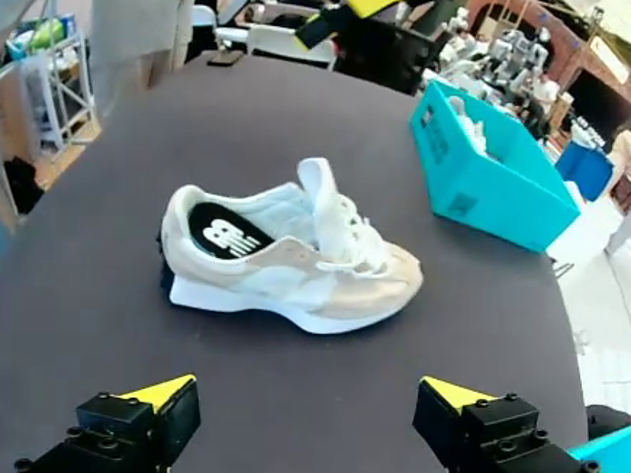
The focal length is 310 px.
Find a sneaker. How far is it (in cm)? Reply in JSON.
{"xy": [289, 256], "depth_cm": 25.1}
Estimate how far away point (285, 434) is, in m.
0.263
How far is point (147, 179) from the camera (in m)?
0.405
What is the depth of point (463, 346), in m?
0.358
